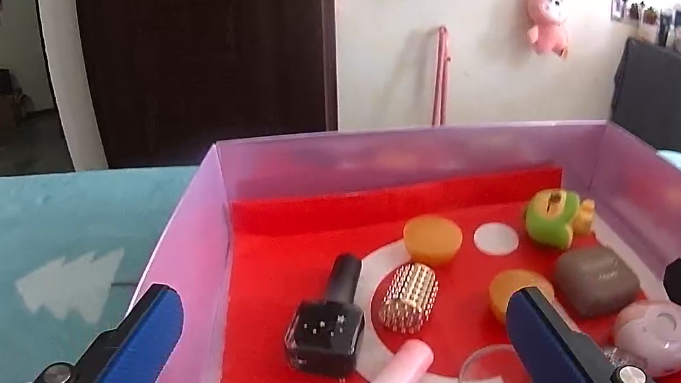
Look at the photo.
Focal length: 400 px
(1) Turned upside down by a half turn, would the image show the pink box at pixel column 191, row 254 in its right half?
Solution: Yes.
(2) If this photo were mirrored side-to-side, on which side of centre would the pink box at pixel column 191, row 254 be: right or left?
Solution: Right.
